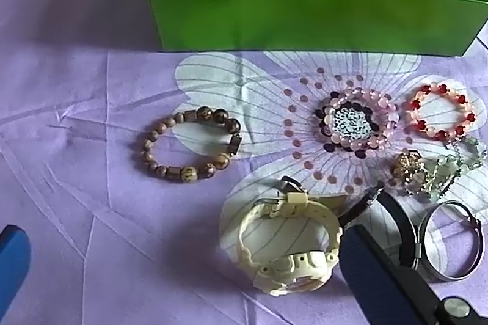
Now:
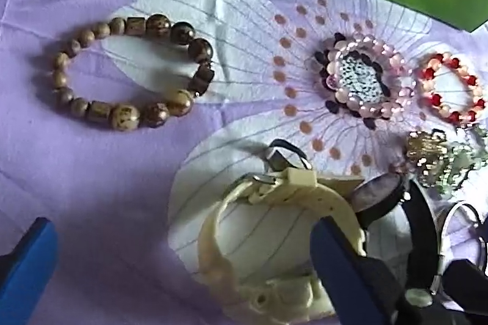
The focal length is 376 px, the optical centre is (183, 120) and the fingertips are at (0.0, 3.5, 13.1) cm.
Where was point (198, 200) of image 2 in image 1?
[236, 219]
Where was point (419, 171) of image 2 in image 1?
[403, 183]
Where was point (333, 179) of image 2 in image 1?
[320, 197]
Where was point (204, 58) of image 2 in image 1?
[234, 130]
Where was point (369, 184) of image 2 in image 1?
[355, 197]
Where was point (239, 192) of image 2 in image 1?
[257, 211]
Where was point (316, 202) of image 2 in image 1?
[314, 213]
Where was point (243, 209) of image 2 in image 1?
[267, 222]
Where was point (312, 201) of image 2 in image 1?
[311, 213]
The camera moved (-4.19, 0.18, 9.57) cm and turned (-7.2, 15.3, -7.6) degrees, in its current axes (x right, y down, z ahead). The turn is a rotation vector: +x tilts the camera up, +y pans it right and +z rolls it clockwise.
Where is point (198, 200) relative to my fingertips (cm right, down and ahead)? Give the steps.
Same point in image 1: (236, 219)
Lens distortion: small
With the camera's turn undone = (236, 219) rotated by (7.2, -15.3, 7.6) degrees = (125, 169)
Disparity in x = 125 - 198 = -73 px
Pixels from centre = 125 - 183 = -58 px
Depth = (focal length · move right - pixels from centre · move ahead) / disparity = (376 · (-4.19) - (-58) · 9.57) / (-73) = (-1575.44 - (-555.06)) / (-73) = -1020.38 / (-73) = 14.0 cm
Right of the camera = (x - centre x) · depth / focal length = (198 - 183) · 14.0 / 376 = 0.6 cm
Down from the camera = (y - centre y) · depth / focal length = (200 - 120) · 14.0 / 376 = 3.0 cm
From the fingertips = (right, down, depth) - fingertips = (0.6, 3.0, 14.0) - (0.0, 3.5, 13.1) = (0.6, -0.5, 0.9) cm
Is that point where the fingertips would close? maybe
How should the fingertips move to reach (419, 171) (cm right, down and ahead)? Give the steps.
Same point in image 1: (403, 183)
Lens distortion: significant, but it mostly cancels in the depth
With the camera's turn undone = (403, 183) rotated by (7.2, -15.3, 7.6) degrees = (276, 150)
Disparity in x = 276 - 419 = -143 px
Pixels from centre = 276 - 183 = 93 px
Depth = (focal length · move right - pixels from centre · move ahead) / disparity = (376 · (-4.19) - 93 · 9.57) / (-143) = (-1575.44 - 890.01) / (-143) = -2465.45 / (-143) = 17.2 cm
Right of the camera ≈ 12.7 cm
Down from the camera ≈ 2.8 cm
From the fingertips = (right, down, depth) - fingertips = (12.7, 2.8, 17.2) - (0.0, 3.5, 13.1) = (12.7, -0.7, 4.1) cm
Is that point where the fingertips would close? no
